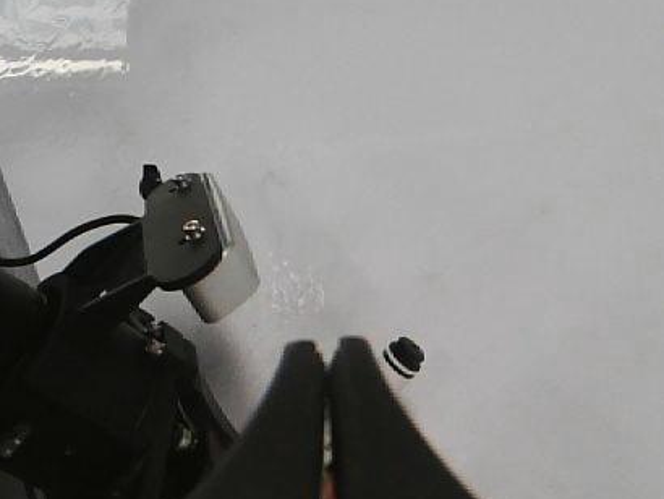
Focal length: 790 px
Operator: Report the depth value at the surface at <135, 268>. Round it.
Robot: approx. 28 centimeters
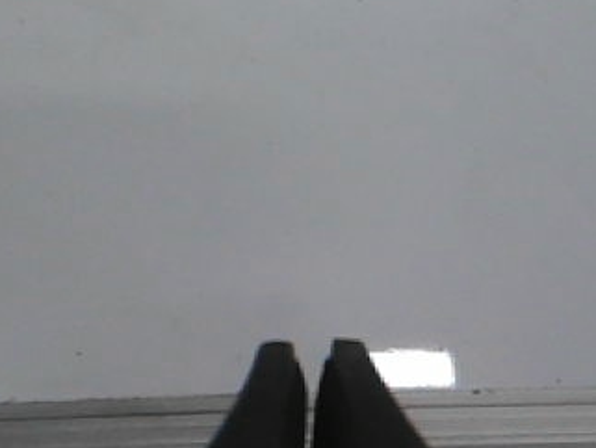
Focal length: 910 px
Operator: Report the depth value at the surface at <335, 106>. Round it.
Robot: approx. 17 centimeters
